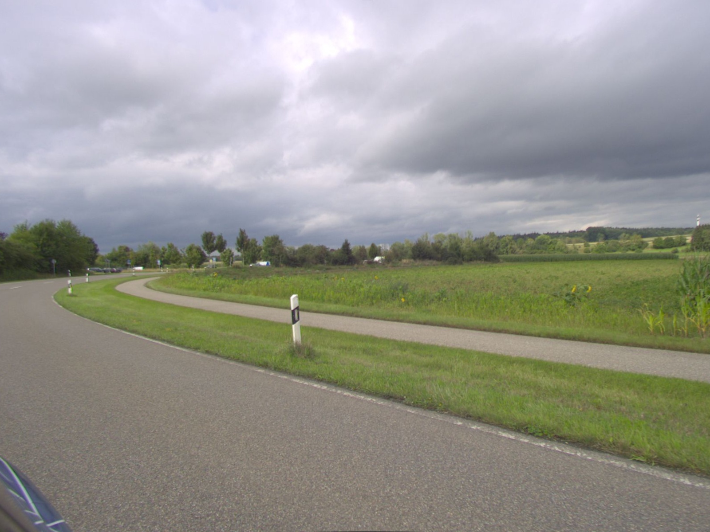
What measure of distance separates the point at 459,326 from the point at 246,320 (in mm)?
7465

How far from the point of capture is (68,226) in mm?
78451

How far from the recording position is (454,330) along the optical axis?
1150cm

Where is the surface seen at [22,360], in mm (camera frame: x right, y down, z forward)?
(-6171, 1702, 8469)

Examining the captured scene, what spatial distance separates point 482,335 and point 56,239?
81213 millimetres

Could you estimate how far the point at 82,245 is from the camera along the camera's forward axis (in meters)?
79.0

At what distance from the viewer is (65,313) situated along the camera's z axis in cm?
1894

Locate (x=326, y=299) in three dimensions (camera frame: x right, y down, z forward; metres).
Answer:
(-1.12, 1.28, 17.73)

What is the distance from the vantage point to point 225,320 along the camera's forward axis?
1469 cm

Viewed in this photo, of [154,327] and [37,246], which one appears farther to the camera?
[37,246]

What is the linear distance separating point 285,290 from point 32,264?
60654 millimetres

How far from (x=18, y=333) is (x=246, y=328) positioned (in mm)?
6186

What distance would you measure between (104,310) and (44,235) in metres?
63.9

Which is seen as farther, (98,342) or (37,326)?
(37,326)

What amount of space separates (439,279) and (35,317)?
120ft

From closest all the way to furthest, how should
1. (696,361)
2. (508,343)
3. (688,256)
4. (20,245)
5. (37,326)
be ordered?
(696,361) → (508,343) → (688,256) → (37,326) → (20,245)

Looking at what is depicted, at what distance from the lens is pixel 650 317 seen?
10.6 m

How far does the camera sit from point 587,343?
909cm

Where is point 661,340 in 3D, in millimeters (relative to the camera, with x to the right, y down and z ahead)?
(6301, 1485, 8875)

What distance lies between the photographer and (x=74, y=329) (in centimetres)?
1345

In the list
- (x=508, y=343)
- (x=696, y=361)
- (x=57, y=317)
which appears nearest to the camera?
(x=696, y=361)

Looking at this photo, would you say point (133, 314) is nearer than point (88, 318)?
No

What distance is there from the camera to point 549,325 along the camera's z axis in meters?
11.0
